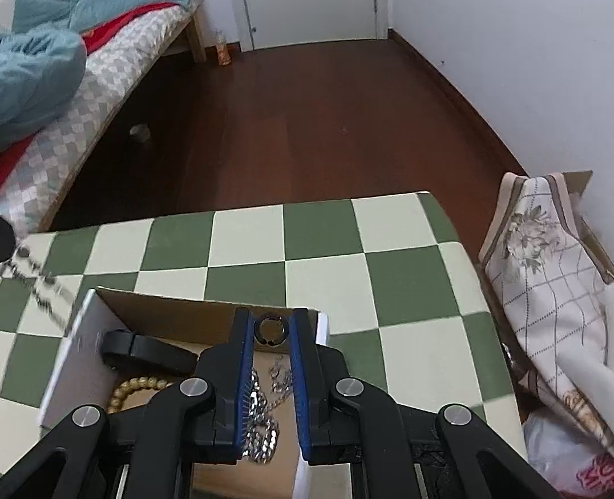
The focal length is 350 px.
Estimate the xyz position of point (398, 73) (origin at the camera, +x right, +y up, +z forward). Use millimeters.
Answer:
(487, 884, 1595)

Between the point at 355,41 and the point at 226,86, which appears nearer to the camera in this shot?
the point at 226,86

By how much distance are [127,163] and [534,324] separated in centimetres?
141.4

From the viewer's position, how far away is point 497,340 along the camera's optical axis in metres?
0.267

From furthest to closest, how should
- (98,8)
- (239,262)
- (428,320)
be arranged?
(98,8) → (239,262) → (428,320)

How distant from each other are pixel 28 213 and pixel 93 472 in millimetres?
587

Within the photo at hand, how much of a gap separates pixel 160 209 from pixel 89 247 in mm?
735

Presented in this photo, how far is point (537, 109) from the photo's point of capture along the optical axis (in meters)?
0.808

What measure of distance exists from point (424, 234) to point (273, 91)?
141.2 cm

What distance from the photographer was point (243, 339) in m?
0.098

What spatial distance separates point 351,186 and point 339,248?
75.8 cm

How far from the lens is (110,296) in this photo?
240 mm

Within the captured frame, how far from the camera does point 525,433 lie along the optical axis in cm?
52.8

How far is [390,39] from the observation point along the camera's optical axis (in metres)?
1.948

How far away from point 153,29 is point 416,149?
1081 mm

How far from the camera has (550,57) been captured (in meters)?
0.673

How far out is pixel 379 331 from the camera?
28.3cm

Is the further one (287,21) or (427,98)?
(287,21)

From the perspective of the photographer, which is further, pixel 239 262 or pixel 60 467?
pixel 239 262

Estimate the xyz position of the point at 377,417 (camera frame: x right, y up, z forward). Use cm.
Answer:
(1.6, -3.6, 6.8)

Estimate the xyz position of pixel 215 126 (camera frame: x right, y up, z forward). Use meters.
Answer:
(-0.373, 0.508, 1.357)

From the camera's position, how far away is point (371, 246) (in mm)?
340

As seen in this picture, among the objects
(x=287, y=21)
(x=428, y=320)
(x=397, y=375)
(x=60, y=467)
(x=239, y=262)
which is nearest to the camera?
(x=60, y=467)
